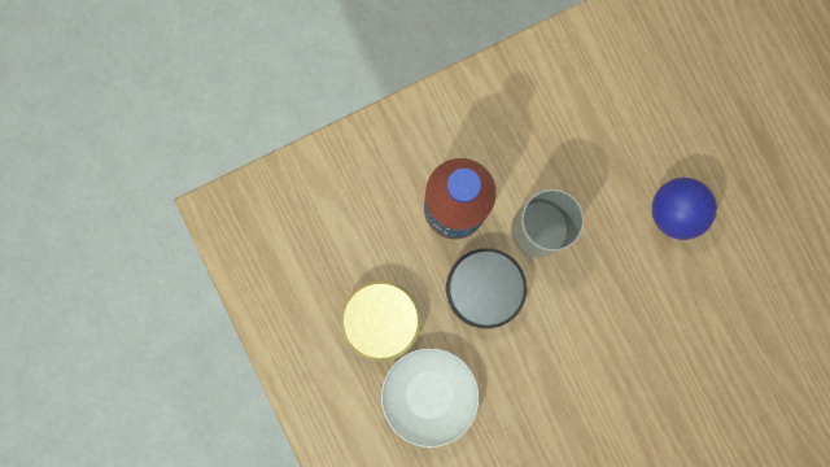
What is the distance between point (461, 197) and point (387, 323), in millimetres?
193 millimetres

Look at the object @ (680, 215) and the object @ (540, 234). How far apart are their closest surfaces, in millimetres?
87 millimetres

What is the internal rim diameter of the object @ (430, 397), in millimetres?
100 millimetres

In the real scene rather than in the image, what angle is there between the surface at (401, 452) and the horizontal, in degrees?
0 degrees

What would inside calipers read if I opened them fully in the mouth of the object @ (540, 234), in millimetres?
58 millimetres

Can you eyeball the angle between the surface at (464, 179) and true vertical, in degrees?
90 degrees

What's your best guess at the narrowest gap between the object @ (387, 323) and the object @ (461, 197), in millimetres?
70 millimetres

